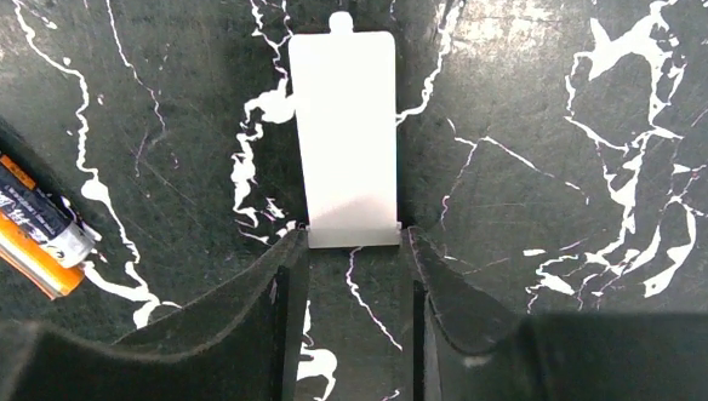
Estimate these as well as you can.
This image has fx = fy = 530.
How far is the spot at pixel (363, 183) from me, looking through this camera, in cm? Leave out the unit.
13.9
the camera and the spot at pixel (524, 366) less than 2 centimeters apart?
nope
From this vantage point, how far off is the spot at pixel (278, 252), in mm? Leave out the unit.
121
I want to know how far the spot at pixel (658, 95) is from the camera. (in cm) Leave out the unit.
12.6
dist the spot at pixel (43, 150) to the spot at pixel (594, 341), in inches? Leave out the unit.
5.6
